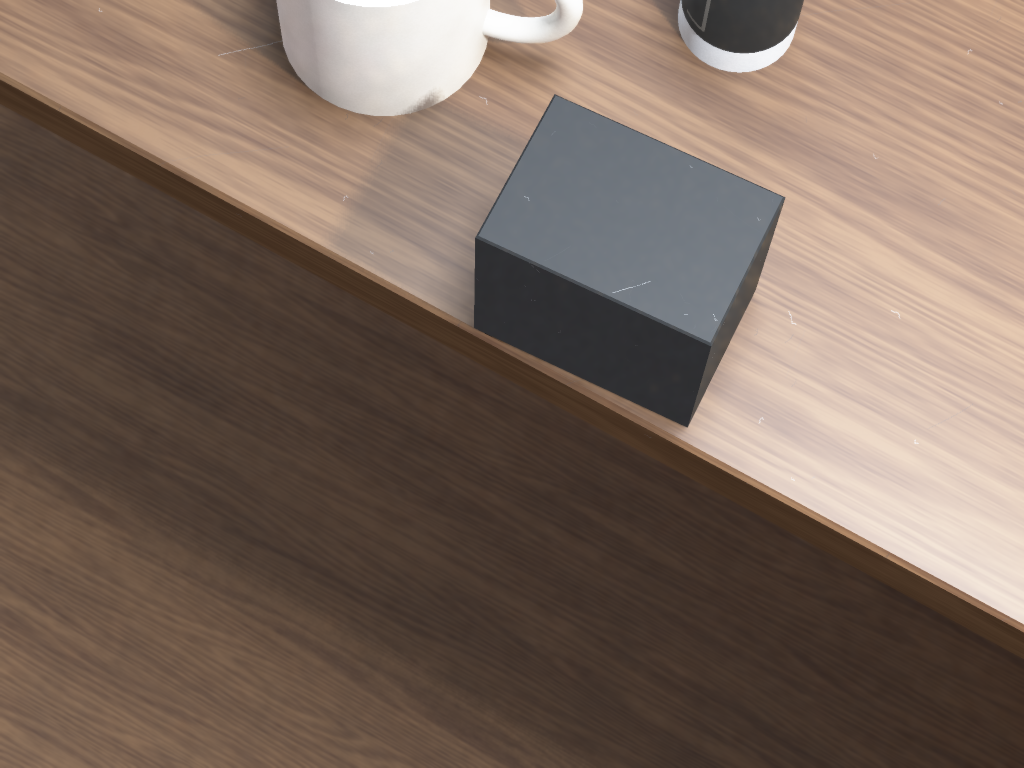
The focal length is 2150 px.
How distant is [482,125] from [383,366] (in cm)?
71.9

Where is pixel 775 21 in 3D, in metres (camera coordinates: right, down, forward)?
(0.099, -0.137, 0.812)

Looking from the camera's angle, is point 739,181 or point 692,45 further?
point 692,45

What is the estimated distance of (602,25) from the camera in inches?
33.49

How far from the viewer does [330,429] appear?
1.526 metres

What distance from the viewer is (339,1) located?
29.87 inches

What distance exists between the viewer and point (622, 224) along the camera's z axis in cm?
73.0

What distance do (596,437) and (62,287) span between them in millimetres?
402

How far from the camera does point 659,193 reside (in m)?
0.734

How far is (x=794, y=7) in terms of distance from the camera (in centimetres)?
81.2

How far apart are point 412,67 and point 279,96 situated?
64mm

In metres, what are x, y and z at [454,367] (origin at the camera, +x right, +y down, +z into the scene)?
(-0.041, -0.012, 1.544)

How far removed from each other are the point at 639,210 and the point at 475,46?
0.130 meters

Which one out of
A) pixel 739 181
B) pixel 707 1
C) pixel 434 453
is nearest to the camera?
pixel 739 181

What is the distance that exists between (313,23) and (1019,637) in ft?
1.110

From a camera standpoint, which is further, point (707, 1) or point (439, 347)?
point (439, 347)

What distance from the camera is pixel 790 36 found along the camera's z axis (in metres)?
0.839

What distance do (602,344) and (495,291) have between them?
4.2 centimetres

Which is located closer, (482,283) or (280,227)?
(482,283)

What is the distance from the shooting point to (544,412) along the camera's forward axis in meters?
1.534

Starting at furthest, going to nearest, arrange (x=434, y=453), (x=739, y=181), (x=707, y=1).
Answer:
(x=434, y=453)
(x=707, y=1)
(x=739, y=181)

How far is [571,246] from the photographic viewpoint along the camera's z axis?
0.726 m

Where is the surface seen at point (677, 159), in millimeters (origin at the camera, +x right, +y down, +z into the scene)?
(57, -77, 739)
